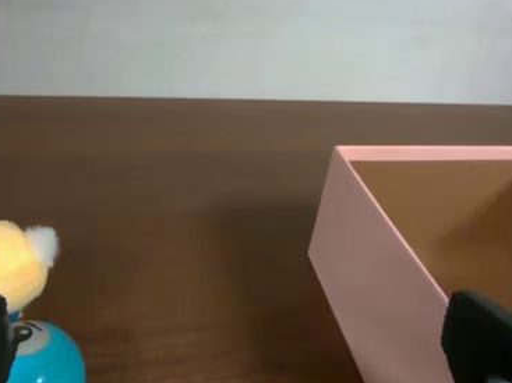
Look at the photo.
From the camera's view, which way should the gripper move to get away from the blue ball: right or left?
a. right b. left
a

Is the blue ball less or more of a hazard to an arm working on the left side of the view than to one on the right?
a. more b. less
a

